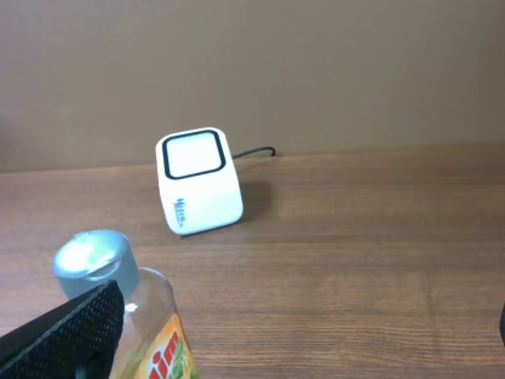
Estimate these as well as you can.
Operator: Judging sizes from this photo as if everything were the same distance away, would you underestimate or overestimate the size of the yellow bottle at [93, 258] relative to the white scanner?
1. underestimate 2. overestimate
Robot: 2.
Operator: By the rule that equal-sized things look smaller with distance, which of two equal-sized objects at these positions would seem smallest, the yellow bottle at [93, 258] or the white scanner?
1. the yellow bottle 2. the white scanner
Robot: 2.
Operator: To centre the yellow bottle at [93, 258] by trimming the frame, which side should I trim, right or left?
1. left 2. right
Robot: 2.
